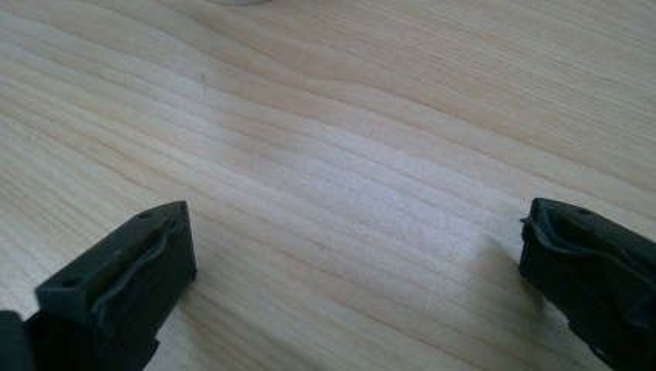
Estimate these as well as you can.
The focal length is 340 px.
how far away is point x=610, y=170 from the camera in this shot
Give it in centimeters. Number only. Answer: 11.5
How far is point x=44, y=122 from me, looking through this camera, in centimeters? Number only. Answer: 12.7
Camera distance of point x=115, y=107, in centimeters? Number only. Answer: 12.9
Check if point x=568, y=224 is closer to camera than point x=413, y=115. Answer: yes
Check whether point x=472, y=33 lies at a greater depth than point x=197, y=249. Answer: yes
